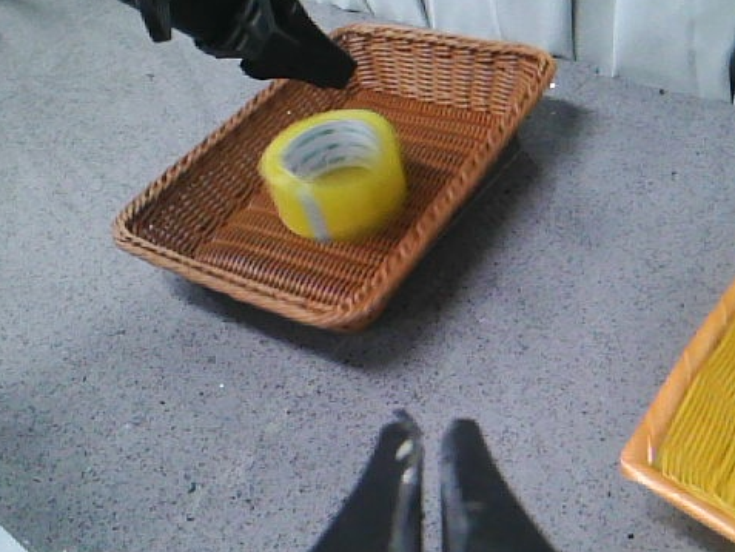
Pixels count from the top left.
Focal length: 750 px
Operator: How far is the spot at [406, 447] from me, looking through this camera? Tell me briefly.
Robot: About 4.0 inches from the camera.
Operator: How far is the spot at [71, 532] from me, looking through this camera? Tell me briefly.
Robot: About 19.5 inches from the camera.
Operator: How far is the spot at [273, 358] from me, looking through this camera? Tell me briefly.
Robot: About 22.0 inches from the camera.
